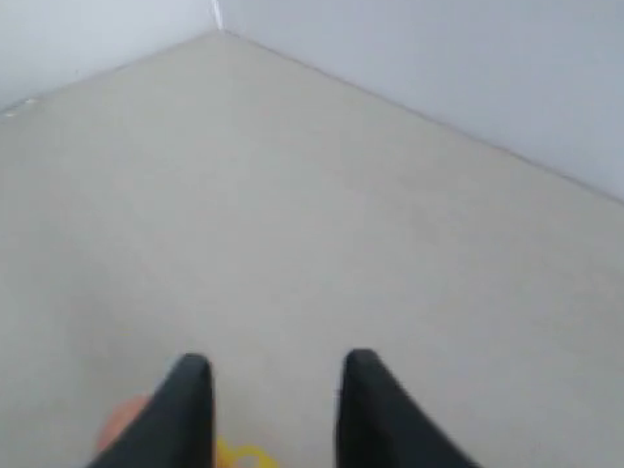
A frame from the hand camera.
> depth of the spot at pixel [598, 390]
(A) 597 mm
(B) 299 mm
(B)
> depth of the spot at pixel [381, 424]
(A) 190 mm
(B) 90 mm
(B)
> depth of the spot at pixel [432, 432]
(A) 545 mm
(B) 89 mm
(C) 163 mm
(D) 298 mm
(B)
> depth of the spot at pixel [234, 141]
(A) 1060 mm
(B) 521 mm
(B)
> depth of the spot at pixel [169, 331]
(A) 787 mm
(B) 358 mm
(B)
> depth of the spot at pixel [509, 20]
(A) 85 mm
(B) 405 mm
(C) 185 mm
(B)
